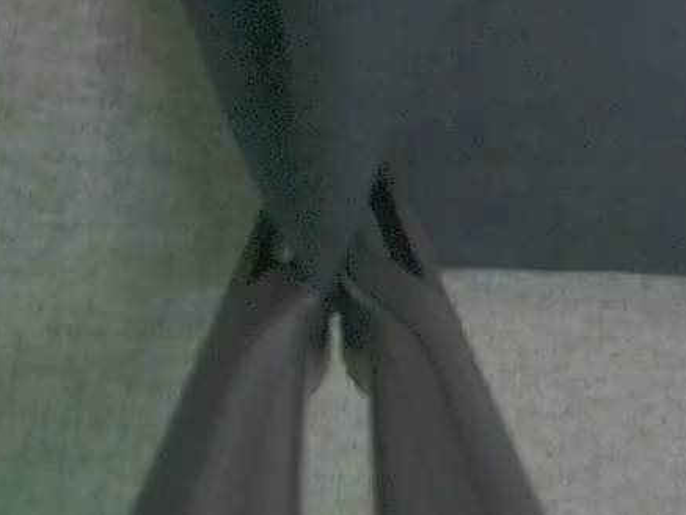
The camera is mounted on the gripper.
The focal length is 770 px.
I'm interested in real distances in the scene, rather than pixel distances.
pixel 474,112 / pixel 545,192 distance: 22 mm
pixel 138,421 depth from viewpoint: 117 mm
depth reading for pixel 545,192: 154 mm
